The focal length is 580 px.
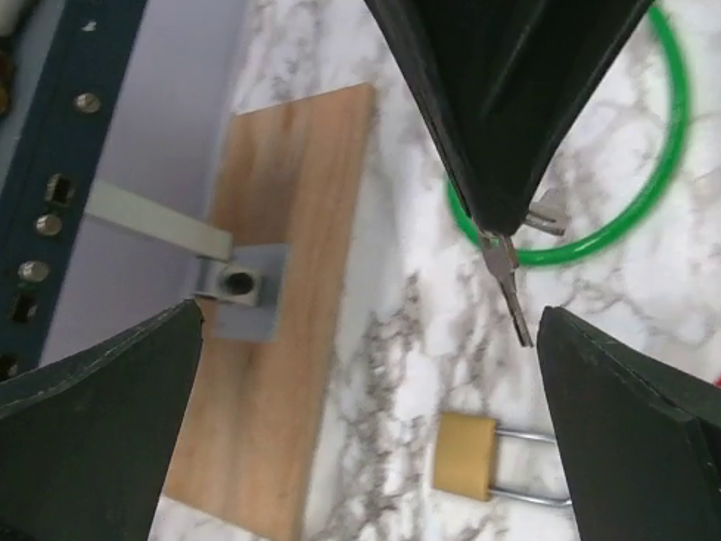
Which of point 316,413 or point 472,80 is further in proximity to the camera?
point 316,413

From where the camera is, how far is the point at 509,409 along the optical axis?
0.420m

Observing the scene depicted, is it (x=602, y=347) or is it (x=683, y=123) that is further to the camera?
(x=683, y=123)

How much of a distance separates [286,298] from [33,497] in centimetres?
49.1

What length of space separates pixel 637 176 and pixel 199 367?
1.552 feet

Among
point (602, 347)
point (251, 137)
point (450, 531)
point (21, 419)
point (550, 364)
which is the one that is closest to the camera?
point (21, 419)

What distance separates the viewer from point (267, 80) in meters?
0.719

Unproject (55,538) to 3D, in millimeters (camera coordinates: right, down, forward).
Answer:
(-47, 41, 92)

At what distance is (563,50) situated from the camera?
0.463ft

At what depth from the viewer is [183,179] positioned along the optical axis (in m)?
0.723

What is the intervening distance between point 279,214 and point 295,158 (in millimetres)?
64

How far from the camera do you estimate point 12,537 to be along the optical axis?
8.2 centimetres

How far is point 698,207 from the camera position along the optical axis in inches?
14.54

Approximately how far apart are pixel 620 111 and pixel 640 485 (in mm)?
394

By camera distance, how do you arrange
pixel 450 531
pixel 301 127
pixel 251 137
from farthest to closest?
pixel 251 137 > pixel 301 127 > pixel 450 531

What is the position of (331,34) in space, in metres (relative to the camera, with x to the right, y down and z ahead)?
(-0.034, -0.274, 0.662)

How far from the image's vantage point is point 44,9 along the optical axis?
314mm

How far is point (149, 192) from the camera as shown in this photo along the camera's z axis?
68.8 cm

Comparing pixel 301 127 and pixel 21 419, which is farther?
pixel 301 127

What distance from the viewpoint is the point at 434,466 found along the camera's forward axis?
43.0 cm

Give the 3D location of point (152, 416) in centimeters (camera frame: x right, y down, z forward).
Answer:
(-4.4, 3.1, 12.7)

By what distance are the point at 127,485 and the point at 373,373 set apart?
0.397m

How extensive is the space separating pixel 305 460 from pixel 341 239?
0.203m
